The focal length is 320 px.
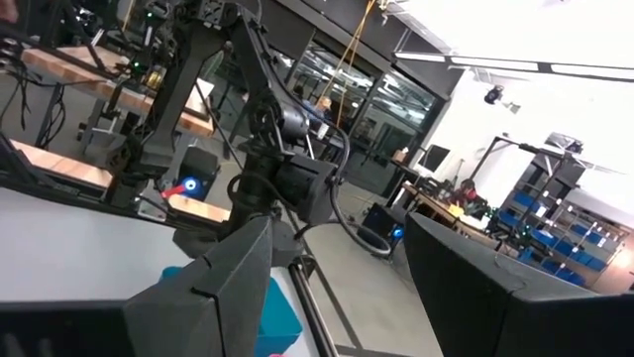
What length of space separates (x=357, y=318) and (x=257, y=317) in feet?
7.487

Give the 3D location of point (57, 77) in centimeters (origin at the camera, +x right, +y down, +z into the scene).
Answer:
(-104.0, -39.2, 128.4)

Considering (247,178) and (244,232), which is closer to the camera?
(244,232)

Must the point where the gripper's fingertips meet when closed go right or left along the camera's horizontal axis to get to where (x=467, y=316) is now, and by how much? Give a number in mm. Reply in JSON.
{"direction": "right", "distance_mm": 24}

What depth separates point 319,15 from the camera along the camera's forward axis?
13.539 feet

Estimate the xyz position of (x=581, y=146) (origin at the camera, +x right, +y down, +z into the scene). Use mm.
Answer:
(3470, -371, 4128)

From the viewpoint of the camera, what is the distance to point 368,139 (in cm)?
478.4

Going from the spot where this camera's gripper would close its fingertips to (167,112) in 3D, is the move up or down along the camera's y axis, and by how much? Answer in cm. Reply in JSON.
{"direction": "up", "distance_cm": 12.5}

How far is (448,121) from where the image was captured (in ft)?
15.668

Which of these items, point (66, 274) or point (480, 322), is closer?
point (480, 322)

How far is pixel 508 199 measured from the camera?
3858mm

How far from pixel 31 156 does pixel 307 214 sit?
0.579 metres

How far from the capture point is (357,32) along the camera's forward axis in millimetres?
4296

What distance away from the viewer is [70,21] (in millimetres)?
1438

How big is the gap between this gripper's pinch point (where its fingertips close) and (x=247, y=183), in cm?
32.3

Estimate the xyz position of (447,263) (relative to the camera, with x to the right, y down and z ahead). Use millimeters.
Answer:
(32, 22, 78)

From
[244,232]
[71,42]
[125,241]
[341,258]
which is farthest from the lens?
[341,258]

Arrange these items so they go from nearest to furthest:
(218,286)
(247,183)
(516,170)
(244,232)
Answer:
(218,286) → (244,232) → (247,183) → (516,170)

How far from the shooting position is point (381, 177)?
497.7 cm

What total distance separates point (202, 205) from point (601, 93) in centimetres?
459.3

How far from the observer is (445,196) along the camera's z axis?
354.8 centimetres

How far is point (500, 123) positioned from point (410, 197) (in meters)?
1.893

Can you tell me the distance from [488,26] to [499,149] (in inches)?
53.85

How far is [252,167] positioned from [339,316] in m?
1.951

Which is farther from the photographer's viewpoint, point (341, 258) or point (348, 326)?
point (341, 258)

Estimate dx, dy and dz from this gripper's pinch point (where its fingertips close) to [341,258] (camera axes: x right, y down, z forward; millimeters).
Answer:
(227, 740, 2821)

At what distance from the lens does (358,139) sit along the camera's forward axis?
475.5 cm
